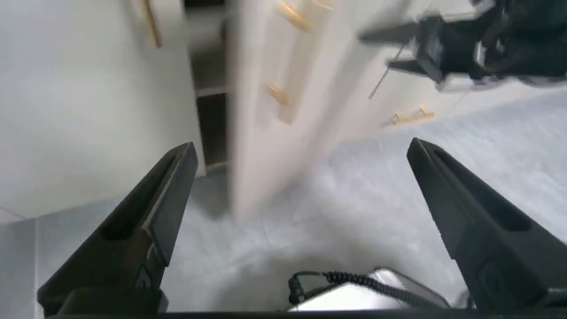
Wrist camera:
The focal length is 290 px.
In camera coordinates, the spot at pixel 487,116 has a depth of 1.251 m.
The spot at pixel 121,190 sits 0.660 m from the camera.
Of the spot at pixel 97,267 and the spot at pixel 556,151, nearest the camera position is the spot at pixel 97,267.
From the lens, the spot at pixel 120,229 is about 0.084 m away.
Measured from the camera, the spot at pixel 534,286 is 0.068 m away.
The spot at pixel 130,245 appears at a camera distance of 0.077 m.
